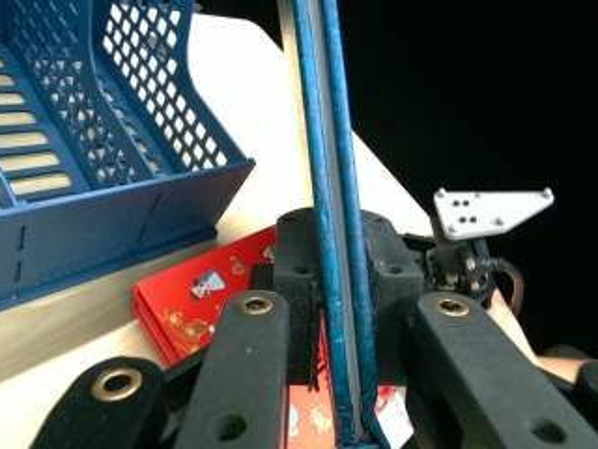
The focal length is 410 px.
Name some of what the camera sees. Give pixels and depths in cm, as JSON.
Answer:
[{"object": "file rack", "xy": [42, 141], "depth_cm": 34.2}]

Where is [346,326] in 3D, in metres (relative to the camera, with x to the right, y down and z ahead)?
(0.009, 0.020, 0.080)

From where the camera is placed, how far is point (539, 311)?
3.951 feet

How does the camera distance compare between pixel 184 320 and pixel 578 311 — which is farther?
pixel 578 311

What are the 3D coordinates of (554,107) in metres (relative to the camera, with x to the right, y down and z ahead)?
(0.651, -0.298, 1.032)

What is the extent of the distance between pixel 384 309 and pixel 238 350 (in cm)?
3.4

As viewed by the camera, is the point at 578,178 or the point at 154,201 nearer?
the point at 154,201

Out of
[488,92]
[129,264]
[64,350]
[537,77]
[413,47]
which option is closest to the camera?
[64,350]

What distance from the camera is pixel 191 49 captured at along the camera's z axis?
553 millimetres

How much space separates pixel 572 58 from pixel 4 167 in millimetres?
1171

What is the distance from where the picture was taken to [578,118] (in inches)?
39.59

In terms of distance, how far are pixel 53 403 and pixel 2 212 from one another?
122 millimetres

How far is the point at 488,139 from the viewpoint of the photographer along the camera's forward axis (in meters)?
1.15

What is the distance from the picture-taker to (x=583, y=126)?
1002 millimetres

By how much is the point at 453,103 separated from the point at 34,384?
1213mm

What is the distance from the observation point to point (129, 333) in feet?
0.94

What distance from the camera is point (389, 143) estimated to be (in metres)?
1.35

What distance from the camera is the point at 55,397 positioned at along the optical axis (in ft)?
0.80
